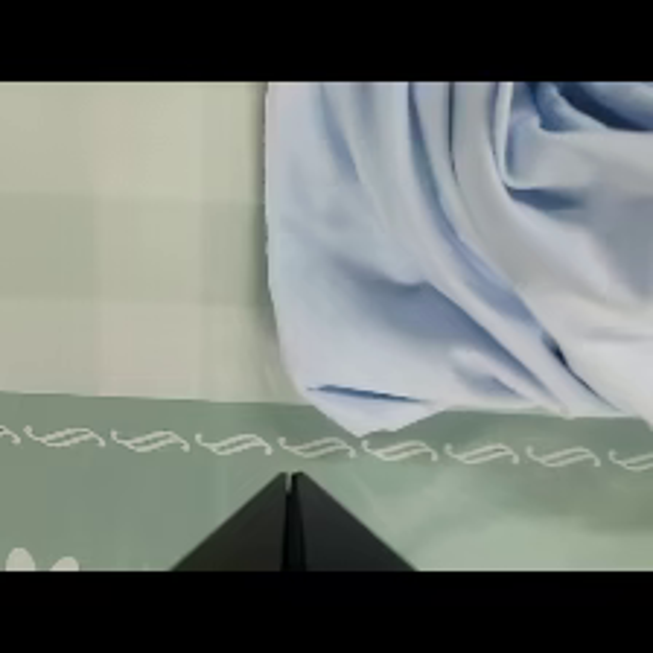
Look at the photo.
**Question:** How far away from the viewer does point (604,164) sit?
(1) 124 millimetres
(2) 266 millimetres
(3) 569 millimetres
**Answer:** (2) 266 millimetres

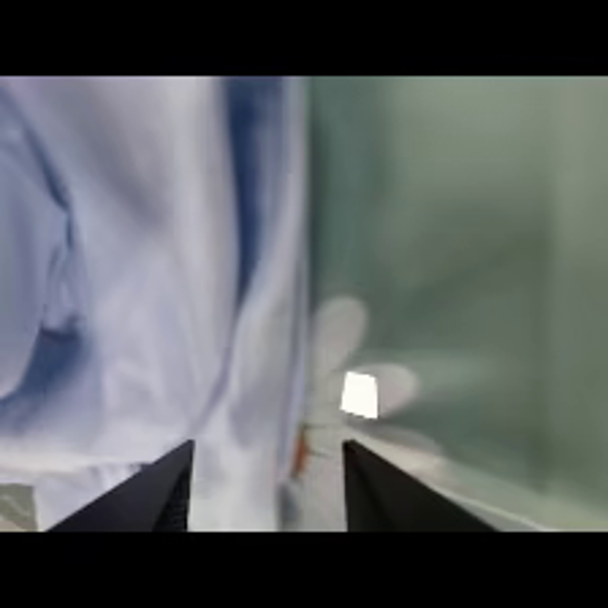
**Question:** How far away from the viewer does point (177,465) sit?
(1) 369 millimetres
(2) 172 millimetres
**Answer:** (2) 172 millimetres

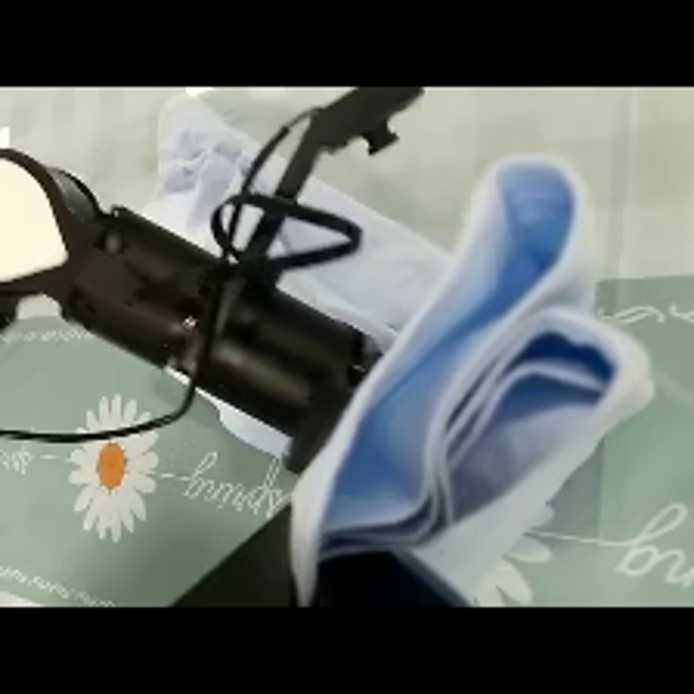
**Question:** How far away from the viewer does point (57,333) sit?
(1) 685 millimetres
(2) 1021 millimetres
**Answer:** (1) 685 millimetres

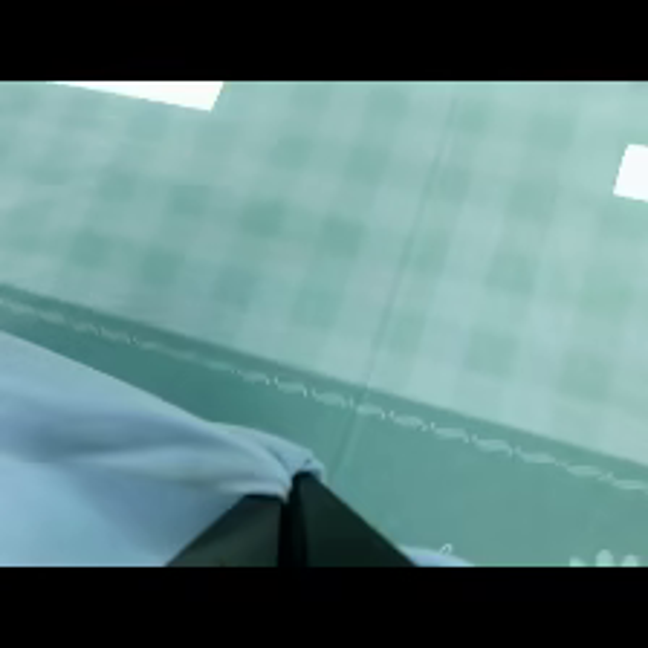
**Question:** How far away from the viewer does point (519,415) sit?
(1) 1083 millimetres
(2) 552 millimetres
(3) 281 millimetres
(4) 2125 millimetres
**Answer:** (2) 552 millimetres

